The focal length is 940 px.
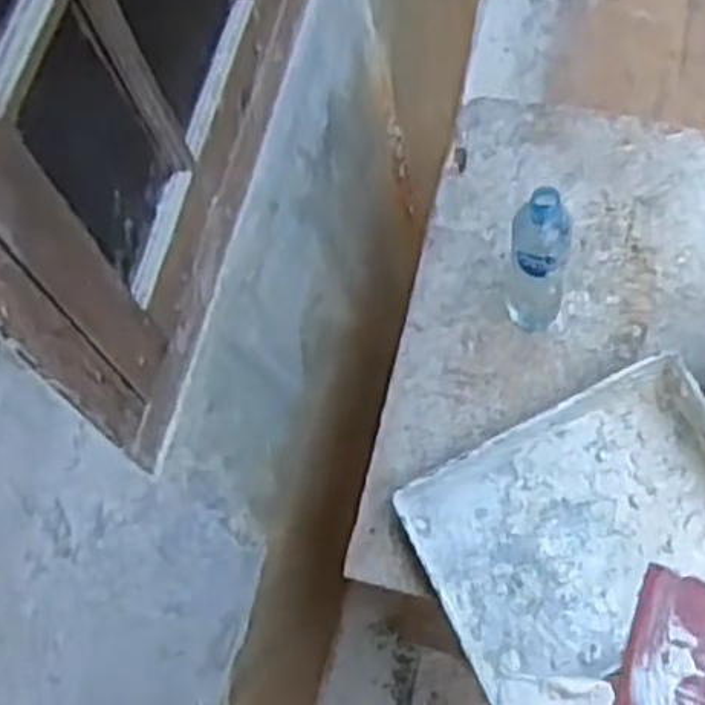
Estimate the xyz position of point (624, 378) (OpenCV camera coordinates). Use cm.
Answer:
(30.3, 2.9, 101.6)

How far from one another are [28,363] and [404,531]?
1.499 feet

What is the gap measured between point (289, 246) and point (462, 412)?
27.1cm

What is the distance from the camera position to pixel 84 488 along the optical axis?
757 mm

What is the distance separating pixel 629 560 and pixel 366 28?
30.57 inches

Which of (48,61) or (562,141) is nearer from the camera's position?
(48,61)

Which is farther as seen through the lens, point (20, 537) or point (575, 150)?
point (575, 150)

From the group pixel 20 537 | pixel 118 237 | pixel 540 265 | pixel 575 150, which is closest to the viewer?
pixel 20 537

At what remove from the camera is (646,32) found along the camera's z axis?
2.033 metres

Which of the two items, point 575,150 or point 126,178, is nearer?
point 126,178

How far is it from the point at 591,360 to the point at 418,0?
714mm

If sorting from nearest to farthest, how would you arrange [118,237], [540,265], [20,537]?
[20,537] → [118,237] → [540,265]

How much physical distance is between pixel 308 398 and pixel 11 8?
65.4 cm

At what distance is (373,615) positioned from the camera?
1.483m

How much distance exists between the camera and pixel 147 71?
79.9 cm

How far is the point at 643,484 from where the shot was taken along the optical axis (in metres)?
1.008

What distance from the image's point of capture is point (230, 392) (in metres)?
0.990

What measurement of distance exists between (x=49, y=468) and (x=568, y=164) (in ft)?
2.626

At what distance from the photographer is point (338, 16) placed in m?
1.212

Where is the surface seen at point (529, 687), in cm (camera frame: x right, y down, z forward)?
(6.3, 11.9, 31.9)

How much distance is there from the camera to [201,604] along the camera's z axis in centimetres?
97.2

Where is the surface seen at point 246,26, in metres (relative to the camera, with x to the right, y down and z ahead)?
(-0.093, -0.307, 0.969)

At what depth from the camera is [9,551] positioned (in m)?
0.664
